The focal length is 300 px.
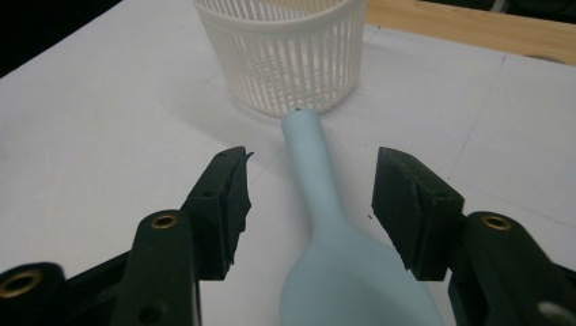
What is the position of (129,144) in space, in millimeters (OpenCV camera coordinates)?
(-145, -17, 271)

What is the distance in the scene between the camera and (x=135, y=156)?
0.856 ft

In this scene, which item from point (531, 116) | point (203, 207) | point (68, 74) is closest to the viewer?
point (203, 207)

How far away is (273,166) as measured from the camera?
0.231 metres

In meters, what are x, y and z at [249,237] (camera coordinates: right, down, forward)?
(-0.026, 0.051, 0.201)

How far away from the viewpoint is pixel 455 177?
201mm

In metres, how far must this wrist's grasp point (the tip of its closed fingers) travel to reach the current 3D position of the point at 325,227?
0.067

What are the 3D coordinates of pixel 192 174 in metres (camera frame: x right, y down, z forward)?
(-0.077, 0.010, 0.239)

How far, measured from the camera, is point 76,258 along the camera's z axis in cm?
21.2

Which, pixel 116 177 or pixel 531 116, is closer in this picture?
pixel 531 116

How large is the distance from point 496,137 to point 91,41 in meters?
0.481

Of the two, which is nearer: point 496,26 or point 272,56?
point 272,56

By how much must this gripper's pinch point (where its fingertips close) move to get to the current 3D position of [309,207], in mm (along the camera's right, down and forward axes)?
(5, 21, 72)

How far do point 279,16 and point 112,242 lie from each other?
0.812 feet

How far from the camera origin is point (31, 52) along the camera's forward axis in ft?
1.483

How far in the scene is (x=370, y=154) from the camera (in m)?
0.223

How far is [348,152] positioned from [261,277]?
4.33 inches

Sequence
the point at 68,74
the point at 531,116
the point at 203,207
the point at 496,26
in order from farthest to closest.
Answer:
1. the point at 68,74
2. the point at 496,26
3. the point at 531,116
4. the point at 203,207

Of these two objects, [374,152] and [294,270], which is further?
[374,152]

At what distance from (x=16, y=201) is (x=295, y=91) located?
10.12 inches

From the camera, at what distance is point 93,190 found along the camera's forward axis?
246 millimetres

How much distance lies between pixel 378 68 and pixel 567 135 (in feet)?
0.485

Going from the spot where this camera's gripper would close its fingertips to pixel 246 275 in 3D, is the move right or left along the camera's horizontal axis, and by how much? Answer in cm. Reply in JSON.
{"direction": "left", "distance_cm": 3.5}

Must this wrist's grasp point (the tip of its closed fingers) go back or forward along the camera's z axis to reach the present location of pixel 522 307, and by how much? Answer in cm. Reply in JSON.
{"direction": "back", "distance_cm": 6.5}

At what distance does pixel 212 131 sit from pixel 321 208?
5.30 inches

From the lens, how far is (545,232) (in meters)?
0.172

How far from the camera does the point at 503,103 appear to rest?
0.752 ft
